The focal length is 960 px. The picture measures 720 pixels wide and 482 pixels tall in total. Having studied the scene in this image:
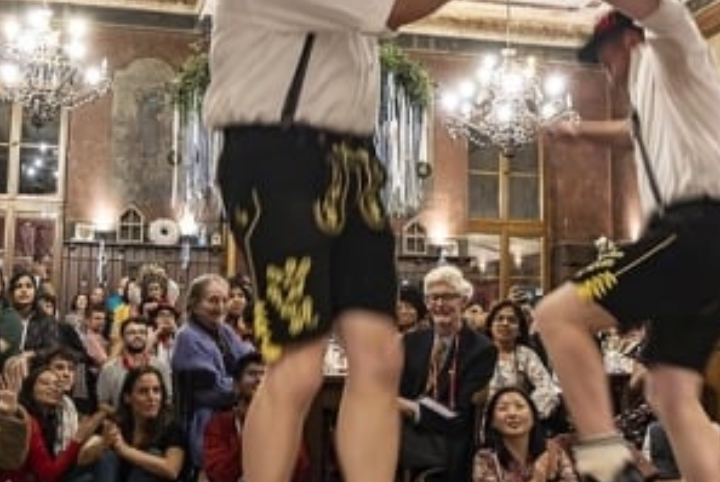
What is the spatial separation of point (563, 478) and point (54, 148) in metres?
8.88

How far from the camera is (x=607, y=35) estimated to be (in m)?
2.43

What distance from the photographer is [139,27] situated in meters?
11.8

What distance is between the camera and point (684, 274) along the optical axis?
223 cm

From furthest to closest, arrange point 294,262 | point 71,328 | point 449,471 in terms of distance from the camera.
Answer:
point 71,328 → point 449,471 → point 294,262

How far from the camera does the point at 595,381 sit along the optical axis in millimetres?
2270

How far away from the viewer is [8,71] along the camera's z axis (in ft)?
27.8

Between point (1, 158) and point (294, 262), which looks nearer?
point (294, 262)

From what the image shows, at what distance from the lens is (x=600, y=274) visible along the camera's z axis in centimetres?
226

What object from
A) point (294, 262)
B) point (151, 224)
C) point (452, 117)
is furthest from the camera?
point (151, 224)

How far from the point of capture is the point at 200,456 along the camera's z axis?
4407mm

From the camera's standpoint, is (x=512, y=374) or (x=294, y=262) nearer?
(x=294, y=262)

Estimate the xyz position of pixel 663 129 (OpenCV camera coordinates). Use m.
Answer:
(0.70, -0.26, 2.29)

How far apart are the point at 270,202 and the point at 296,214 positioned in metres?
0.06

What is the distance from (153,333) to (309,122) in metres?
4.42

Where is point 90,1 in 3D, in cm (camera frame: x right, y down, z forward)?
(-337, -301, 1169)

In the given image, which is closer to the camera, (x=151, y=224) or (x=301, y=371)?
(x=301, y=371)

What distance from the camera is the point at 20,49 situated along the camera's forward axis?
8475mm

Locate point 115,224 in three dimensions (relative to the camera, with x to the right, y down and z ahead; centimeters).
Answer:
(-299, -21, 1145)

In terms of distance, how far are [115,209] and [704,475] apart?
9922mm

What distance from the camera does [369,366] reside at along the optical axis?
183cm

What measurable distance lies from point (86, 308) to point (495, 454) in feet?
19.0

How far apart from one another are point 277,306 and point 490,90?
769 cm
